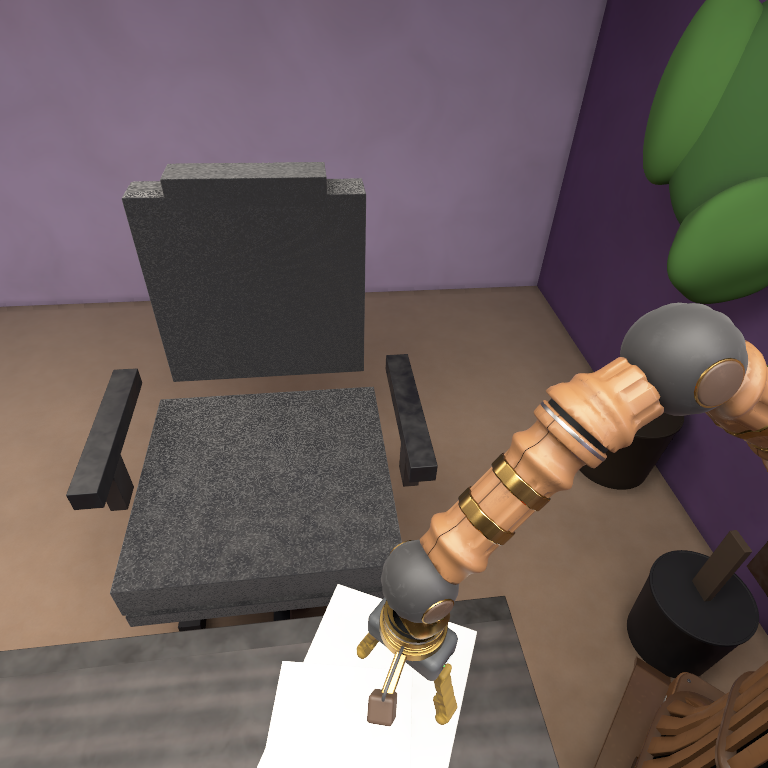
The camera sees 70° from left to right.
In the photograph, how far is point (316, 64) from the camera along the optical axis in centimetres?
225.6

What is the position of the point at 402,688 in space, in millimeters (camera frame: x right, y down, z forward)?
(25, 409, 736)

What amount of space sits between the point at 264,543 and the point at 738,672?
137.9 centimetres

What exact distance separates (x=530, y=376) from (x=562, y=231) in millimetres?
813

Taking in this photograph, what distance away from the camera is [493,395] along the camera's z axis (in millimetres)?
2384

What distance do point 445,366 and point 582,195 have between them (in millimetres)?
1015

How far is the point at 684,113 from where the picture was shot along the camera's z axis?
127.9 centimetres

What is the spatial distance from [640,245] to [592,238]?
1.239 ft

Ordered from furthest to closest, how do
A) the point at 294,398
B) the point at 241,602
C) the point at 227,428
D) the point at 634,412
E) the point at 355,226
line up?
the point at 294,398, the point at 227,428, the point at 355,226, the point at 241,602, the point at 634,412

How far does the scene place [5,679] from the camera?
733 millimetres

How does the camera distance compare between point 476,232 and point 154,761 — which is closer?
point 154,761

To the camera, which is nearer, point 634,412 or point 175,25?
point 634,412

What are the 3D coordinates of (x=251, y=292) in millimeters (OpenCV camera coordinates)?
(-337, -232, 1394)

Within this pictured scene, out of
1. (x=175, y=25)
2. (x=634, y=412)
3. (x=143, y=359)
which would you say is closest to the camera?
(x=634, y=412)

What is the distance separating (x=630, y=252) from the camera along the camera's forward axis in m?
2.186

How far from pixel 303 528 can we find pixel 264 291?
602mm

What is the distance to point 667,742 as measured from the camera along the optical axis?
3.766 ft

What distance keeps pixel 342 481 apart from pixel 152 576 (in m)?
0.440

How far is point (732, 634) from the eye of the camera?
1.359 meters

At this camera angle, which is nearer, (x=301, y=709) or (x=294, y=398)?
(x=301, y=709)

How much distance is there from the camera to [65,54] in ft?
6.965

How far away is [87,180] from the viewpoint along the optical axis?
95.73 inches

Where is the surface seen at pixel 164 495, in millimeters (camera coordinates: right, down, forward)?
(-495, 252, 1238)
